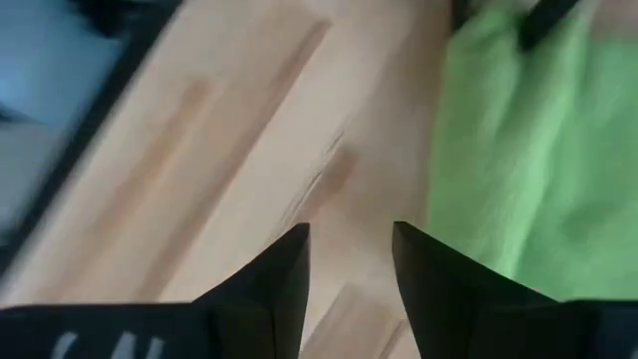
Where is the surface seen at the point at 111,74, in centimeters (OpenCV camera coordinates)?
(-13.8, -7.0, 21.0)

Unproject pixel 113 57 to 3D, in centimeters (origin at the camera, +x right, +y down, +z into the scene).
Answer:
(-13.8, -8.1, 21.1)

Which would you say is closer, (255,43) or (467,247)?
(467,247)

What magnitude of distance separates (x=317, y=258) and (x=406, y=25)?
14.0 centimetres

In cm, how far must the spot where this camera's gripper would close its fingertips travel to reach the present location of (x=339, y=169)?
7.7

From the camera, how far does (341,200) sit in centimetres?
18.1

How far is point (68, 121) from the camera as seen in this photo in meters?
0.21

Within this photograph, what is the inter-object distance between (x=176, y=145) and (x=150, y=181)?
0.094 ft

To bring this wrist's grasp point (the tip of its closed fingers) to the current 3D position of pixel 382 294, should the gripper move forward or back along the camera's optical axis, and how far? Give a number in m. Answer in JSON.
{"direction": "forward", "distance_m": 0.065}

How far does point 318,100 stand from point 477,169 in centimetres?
9.4

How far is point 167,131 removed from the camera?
20.1 centimetres

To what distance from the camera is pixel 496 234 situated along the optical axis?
0.539ft

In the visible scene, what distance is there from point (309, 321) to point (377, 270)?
0.05 meters

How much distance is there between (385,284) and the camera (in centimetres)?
17.4

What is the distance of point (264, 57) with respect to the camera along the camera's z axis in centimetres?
19.3

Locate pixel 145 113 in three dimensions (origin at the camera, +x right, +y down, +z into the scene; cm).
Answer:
(-11.2, -4.3, 20.4)

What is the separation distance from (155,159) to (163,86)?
0.05 meters

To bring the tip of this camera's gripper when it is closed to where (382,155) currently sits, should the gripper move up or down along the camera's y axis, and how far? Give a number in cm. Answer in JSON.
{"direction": "up", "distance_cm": 3.2}

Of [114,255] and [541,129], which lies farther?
[114,255]

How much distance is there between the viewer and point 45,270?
0.21 meters

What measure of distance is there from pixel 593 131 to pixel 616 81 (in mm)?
27

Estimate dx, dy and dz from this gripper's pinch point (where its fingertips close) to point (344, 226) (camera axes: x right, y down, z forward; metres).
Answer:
(0.002, 0.007, 0.070)

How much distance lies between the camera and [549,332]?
0.138ft

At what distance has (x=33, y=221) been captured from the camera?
0.21 metres
